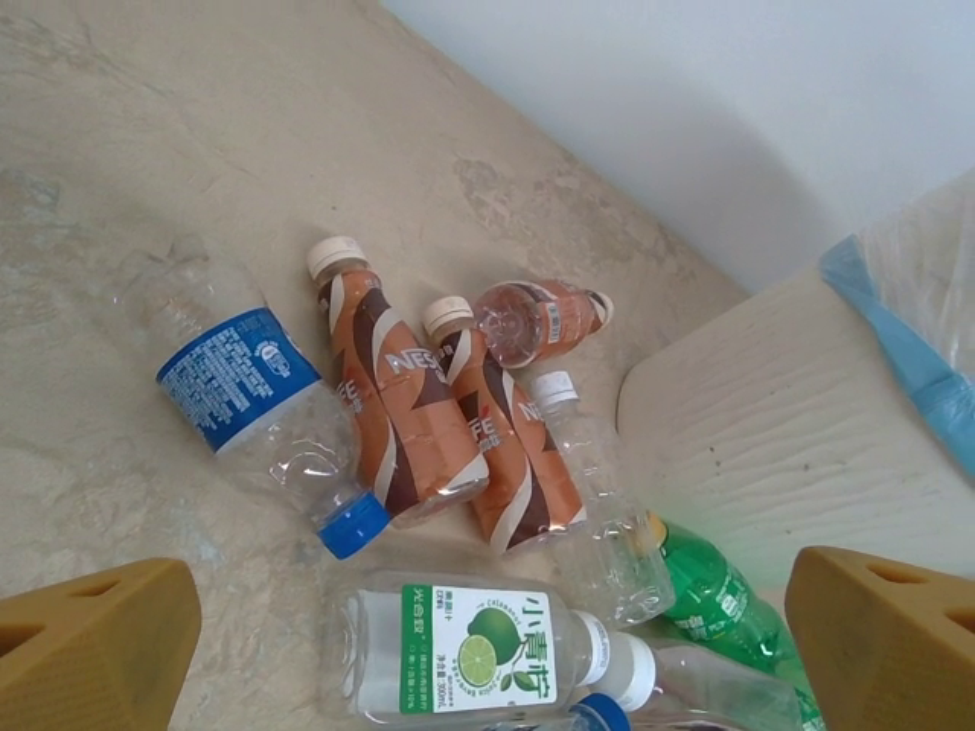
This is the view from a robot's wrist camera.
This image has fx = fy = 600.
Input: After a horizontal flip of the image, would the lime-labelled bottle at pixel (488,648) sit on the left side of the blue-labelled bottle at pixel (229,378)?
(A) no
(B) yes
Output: B
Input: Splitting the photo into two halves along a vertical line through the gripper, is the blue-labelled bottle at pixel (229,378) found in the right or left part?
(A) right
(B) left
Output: B
